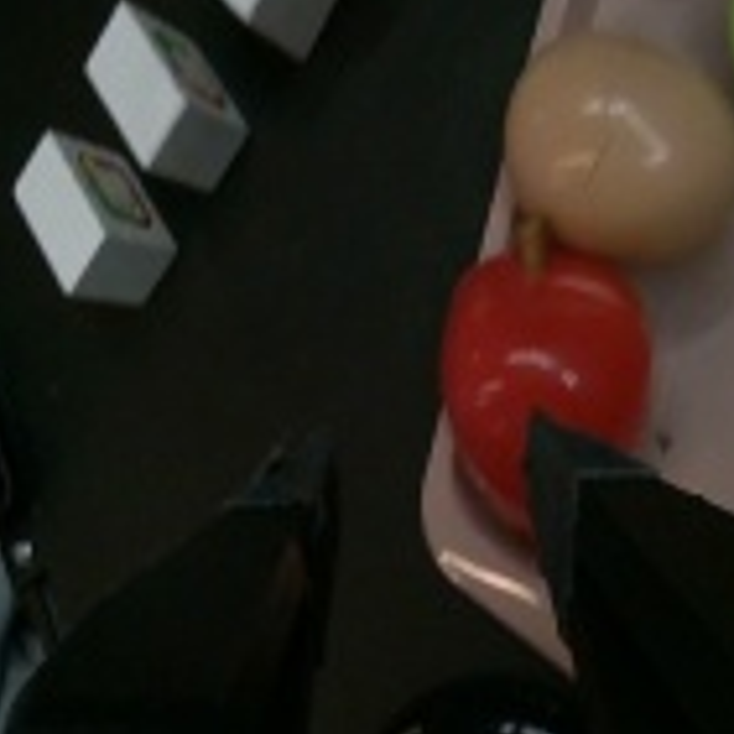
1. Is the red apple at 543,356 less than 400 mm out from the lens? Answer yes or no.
Yes
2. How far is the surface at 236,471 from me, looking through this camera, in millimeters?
Approximately 293 mm.
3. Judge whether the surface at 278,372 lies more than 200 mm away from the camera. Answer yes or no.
Yes
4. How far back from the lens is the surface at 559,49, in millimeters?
208 mm from the camera.
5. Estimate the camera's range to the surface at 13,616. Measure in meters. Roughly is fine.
Roughly 0.36 m from the viewpoint.
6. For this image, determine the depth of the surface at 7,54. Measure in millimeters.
I'd estimate 351 mm.
